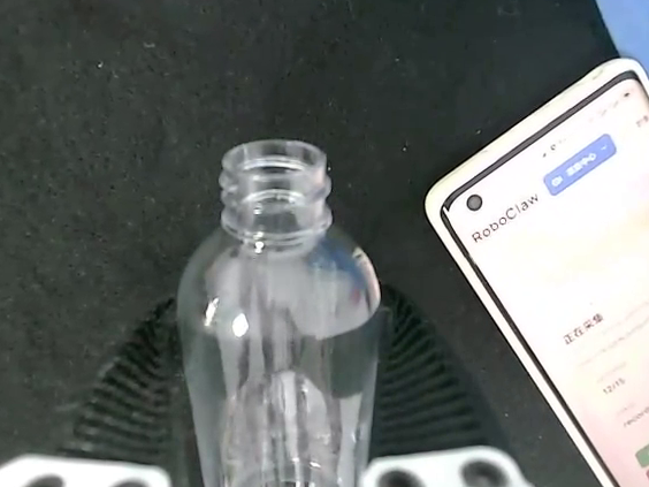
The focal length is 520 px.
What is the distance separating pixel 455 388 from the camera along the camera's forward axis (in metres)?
0.097

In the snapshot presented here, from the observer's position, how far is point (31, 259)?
0.154m

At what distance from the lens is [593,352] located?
0.178 metres

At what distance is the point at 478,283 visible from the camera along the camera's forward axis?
0.550ft

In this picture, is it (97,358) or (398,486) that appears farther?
(97,358)

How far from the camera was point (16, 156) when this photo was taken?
0.147 meters

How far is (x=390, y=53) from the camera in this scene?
152 millimetres

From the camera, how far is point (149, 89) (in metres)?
0.147

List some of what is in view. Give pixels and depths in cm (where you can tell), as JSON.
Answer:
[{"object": "clear bottle", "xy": [283, 347]}, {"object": "phone", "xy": [567, 301], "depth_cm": 17.2}]

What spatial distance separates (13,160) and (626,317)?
0.197m

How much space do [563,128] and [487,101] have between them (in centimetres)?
2.4

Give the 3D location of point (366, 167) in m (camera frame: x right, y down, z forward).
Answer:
(0.013, -0.023, 0.158)

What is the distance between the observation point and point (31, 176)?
14.9 centimetres

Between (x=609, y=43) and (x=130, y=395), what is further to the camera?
(x=609, y=43)

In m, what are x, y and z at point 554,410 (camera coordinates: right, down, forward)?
(0.077, 0.056, 0.181)

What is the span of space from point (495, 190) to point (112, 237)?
11.7 cm

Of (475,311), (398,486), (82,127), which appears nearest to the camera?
(398,486)

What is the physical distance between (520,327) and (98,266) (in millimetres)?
135
